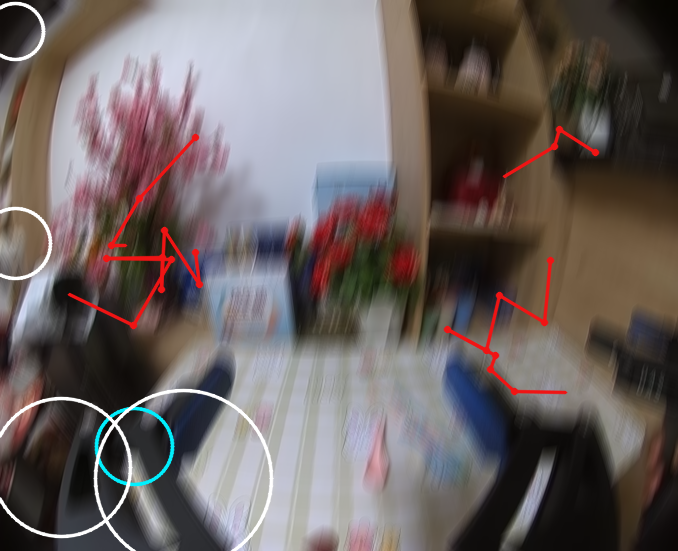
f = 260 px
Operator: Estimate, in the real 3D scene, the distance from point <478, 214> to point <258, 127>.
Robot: Roughly 0.84 metres
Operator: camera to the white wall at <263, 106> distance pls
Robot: Roughly 0.79 metres
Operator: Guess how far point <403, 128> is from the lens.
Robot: Roughly 0.64 metres
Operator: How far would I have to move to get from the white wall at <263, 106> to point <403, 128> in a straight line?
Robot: Roughly 0.54 metres
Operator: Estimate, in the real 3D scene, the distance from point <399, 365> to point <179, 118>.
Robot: Roughly 1.22 metres
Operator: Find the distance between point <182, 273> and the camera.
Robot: Roughly 0.93 metres
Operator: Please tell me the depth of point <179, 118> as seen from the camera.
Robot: Roughly 0.78 metres
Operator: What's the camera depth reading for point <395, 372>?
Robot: Roughly 0.60 metres
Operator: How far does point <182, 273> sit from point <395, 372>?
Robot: Roughly 0.87 metres
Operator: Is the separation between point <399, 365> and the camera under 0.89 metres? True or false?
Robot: True
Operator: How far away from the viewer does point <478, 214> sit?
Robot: Roughly 0.74 metres
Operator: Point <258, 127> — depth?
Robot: Roughly 0.83 metres
